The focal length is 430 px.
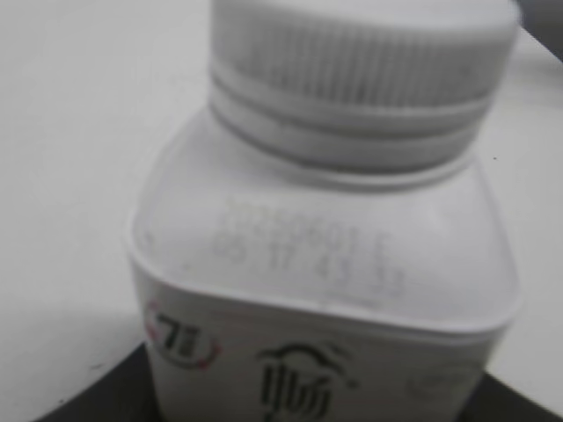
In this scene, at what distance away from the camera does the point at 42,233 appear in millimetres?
176

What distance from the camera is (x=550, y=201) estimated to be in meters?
0.218

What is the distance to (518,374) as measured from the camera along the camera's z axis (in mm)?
142

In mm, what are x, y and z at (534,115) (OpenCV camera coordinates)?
(169, -54, 293)

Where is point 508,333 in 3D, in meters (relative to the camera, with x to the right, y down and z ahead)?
(0.081, 0.049, 0.157)

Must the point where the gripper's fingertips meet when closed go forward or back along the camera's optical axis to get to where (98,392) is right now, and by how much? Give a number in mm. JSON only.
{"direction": "back", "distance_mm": 46}

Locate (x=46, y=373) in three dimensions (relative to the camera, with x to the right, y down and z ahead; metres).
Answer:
(-0.069, 0.052, 0.128)

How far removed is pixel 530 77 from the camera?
1.130 feet

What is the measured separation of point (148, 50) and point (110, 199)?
0.183 m

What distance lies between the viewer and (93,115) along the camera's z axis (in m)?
0.252

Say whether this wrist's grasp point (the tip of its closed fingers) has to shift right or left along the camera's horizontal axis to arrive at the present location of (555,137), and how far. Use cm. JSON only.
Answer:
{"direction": "right", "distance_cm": 16.7}

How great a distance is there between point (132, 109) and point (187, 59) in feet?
0.289

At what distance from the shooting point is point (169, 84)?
11.54 inches

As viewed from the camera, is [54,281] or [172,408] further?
[54,281]

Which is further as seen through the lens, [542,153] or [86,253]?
[542,153]

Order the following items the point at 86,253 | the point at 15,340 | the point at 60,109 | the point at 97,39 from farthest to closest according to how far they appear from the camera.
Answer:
the point at 97,39 > the point at 60,109 > the point at 86,253 > the point at 15,340

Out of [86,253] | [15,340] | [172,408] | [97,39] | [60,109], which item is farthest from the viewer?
[97,39]

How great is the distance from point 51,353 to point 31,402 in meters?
0.017

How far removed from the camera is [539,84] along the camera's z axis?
335 mm

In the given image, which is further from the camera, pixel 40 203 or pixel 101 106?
pixel 101 106

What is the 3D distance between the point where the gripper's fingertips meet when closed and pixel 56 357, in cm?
7.4

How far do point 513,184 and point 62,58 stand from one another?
0.993ft

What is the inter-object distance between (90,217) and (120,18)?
0.268 meters

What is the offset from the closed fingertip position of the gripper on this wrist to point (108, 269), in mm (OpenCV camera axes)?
(-68, -8, 44)

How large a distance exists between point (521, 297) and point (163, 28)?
1.110 feet

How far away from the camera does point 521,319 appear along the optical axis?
16.1cm

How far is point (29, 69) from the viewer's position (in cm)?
29.2
